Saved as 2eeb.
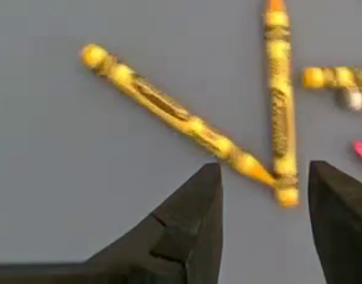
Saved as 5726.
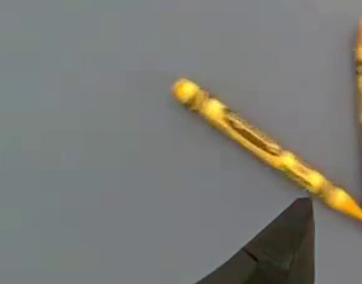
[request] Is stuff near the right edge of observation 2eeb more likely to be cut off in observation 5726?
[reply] yes
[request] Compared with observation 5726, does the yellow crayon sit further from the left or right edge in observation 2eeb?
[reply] right
